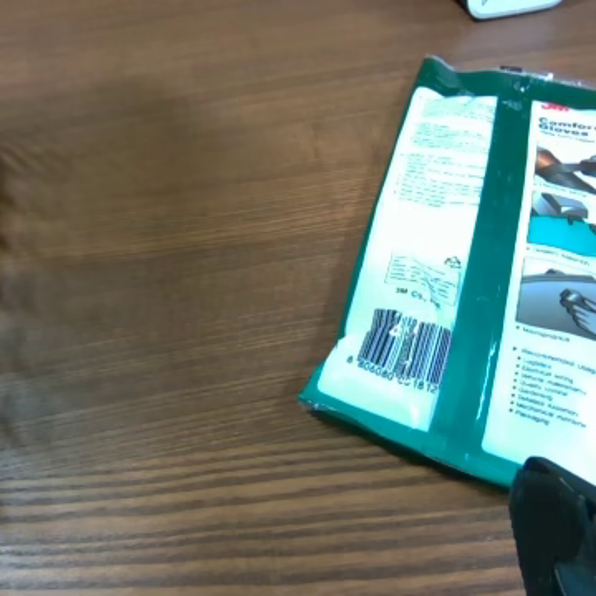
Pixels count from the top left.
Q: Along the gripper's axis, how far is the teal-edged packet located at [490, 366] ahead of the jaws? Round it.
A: 0.12 metres.
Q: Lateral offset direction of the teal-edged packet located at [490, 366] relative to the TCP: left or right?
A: Right.
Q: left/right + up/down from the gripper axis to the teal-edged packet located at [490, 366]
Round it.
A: 0.11 metres to the right, 0.05 metres down.
